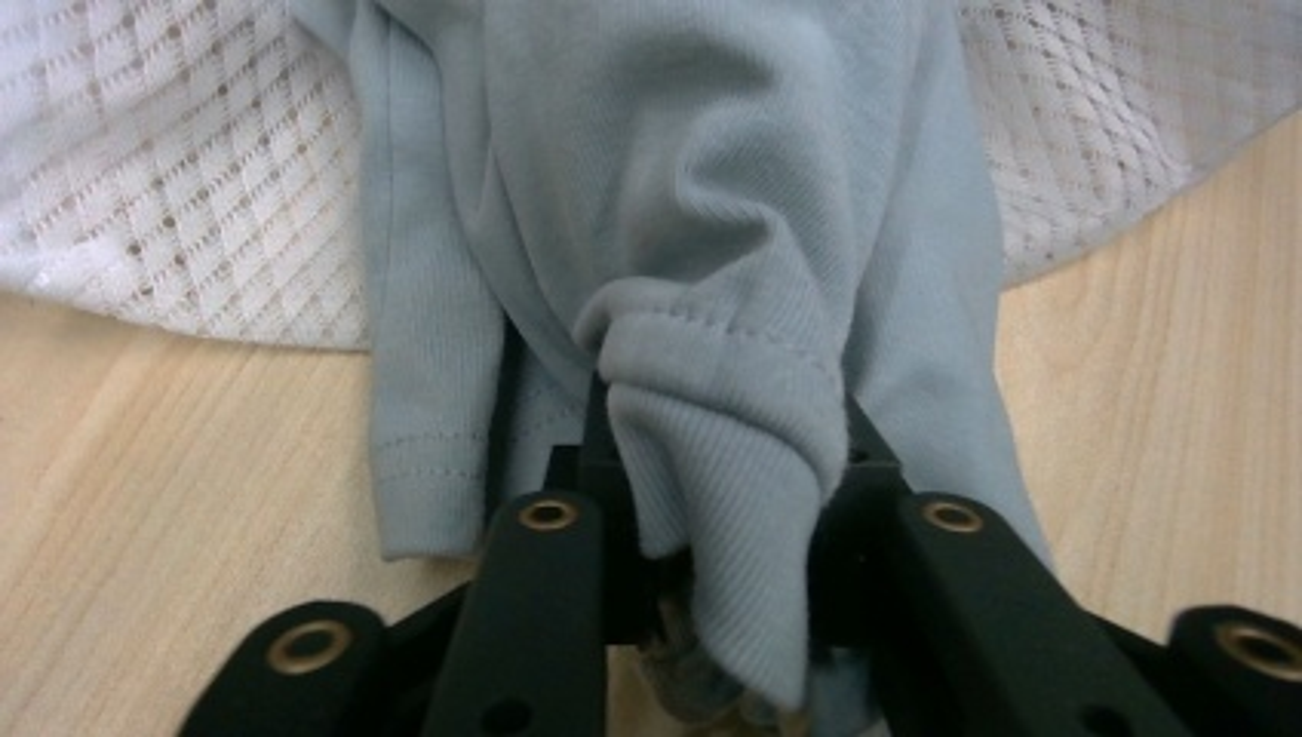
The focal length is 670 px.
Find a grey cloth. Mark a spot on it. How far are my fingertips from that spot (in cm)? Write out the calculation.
Where the fingertips would meet: at (708, 413), depth ≈ 11.4 cm
Grey cloth: at (677, 182), depth ≈ 7.2 cm
Forward = object depth − fingertip depth = 7.2 − 11.4 = -4.2 cm
Right of the fingertips ≈ -0.7 cm
Down from the fingertips ≈ -2.8 cm
Total distance = √(forward² + right² + down²) = √((-4.2)² + (-0.7)² + (-2.8)²) = 5.1 cm
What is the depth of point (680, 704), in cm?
8.1
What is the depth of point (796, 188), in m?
0.072
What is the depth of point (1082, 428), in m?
0.126
